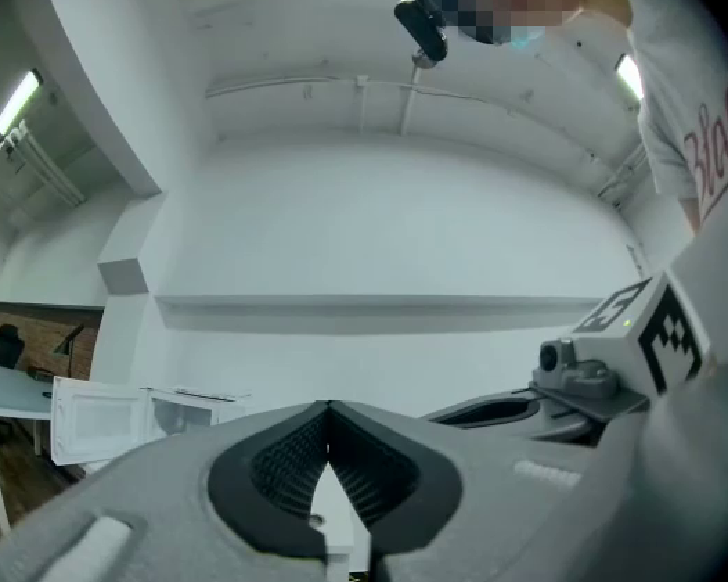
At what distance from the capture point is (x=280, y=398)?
0.862 meters

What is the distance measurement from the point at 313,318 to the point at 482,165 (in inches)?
77.07

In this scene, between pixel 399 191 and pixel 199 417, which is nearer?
pixel 199 417

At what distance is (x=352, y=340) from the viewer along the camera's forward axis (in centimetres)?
102.3

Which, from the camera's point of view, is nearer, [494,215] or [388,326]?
[388,326]

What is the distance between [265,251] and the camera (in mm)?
1007

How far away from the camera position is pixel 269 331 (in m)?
0.990

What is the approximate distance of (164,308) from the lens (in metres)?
0.890

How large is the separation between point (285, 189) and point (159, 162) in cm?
87.9

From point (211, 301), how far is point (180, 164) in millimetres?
1104

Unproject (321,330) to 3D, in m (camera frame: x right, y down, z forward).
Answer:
(-0.212, 0.200, 1.026)

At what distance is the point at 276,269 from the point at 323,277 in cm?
24.2

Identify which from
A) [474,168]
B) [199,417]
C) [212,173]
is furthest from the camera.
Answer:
[474,168]

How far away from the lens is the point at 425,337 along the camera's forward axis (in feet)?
3.513

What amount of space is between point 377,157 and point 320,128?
66.9 cm

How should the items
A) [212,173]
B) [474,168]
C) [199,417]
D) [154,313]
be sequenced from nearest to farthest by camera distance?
[199,417] → [154,313] → [212,173] → [474,168]

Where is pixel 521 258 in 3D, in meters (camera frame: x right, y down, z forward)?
(1.027, -0.217, 1.228)

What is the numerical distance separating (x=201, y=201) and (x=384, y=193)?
4.104 ft

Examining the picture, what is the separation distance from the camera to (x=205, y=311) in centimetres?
98.5

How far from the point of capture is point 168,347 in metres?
0.864

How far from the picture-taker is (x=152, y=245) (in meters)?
0.811

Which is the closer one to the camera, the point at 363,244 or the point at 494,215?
the point at 363,244

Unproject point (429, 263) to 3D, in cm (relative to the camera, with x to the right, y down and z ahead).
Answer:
(34.7, -14.3, 109.5)
